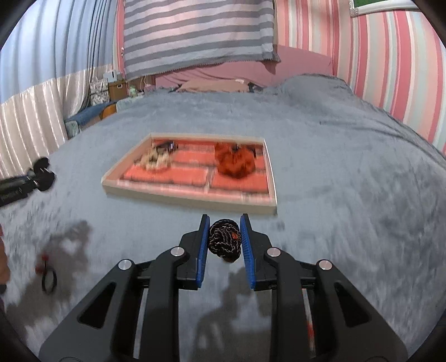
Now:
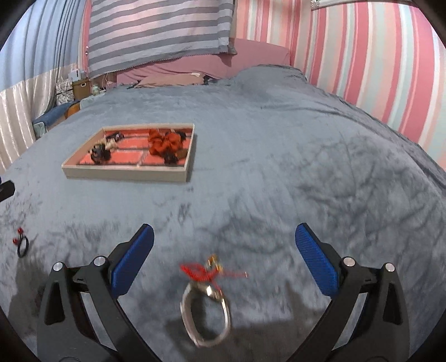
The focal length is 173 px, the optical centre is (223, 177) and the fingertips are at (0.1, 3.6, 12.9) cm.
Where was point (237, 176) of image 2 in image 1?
[325, 209]
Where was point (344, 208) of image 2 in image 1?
[415, 244]
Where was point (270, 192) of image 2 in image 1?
[359, 229]
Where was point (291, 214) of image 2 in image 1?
[377, 252]
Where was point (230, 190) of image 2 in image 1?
[324, 227]
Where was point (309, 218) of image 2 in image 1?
[390, 255]
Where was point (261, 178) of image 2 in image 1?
[348, 211]
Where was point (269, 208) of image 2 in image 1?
[360, 247]
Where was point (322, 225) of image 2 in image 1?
[399, 261]
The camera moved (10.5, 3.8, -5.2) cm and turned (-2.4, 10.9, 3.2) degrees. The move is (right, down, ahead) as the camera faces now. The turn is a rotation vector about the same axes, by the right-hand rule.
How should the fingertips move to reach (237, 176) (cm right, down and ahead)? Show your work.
Same point in image 1: (325, 209)
Lens distortion: too large to triangulate
Depth by eye ~ 35.2 cm
Right of the camera = (x - centre x) * depth / focal length = (237 - 223) * 35.2 / 173 = 2.8 cm
Down from the camera = (y - centre y) * depth / focal length = (176 - 177) * 35.2 / 173 = -0.2 cm
Offset = (right, down, depth) - fingertips = (2.8, -0.2, 35.2) - (0.1, 3.6, 12.9) = (2.7, -3.8, 22.3) cm
Between the fingers? no
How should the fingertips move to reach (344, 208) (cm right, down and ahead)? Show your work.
Same point in image 1: (415, 244)
Lens distortion: too large to triangulate
Depth by eye ~ 26.1 cm
Right of the camera ~ 22.6 cm
Down from the camera ~ 6.0 cm
Offset = (right, down, depth) - fingertips = (22.6, 6.0, 26.1) - (0.1, 3.6, 12.9) = (22.5, 2.4, 13.2) cm
Between the fingers? no
